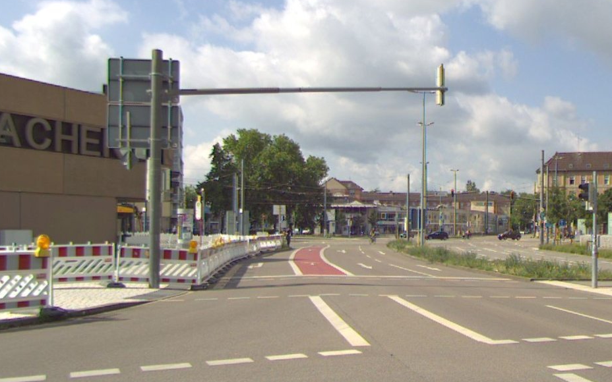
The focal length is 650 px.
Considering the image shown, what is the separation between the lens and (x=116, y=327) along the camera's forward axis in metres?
9.96

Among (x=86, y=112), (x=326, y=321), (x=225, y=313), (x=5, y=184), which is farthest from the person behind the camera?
(x=86, y=112)

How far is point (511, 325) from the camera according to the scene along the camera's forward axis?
1000 cm

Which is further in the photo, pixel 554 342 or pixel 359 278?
pixel 359 278

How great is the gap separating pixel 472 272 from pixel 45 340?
17198 mm

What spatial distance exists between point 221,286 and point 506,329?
378 inches

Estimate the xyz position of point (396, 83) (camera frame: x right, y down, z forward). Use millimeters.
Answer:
(2670, -3008, 18829)

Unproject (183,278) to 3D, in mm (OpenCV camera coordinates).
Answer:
(-3346, 2345, 18536)

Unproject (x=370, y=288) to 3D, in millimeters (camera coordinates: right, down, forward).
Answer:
(1634, 2318, 15931)

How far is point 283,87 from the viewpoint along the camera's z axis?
1849 cm

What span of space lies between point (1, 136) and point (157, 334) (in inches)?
909

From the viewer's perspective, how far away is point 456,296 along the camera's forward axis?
14344mm

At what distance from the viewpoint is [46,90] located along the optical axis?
30491mm

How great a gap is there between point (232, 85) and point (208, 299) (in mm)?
6667

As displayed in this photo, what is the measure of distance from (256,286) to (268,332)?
759 cm

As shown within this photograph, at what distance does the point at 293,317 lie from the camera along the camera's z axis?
10719 millimetres

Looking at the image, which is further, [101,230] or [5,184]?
[101,230]

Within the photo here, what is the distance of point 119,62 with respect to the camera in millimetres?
18573

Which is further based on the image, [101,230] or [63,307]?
[101,230]

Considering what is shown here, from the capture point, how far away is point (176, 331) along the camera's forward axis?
31.2 feet

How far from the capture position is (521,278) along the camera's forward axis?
2099 centimetres

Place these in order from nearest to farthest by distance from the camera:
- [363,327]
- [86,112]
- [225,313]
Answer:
[363,327] < [225,313] < [86,112]

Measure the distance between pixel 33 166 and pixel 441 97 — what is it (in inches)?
744
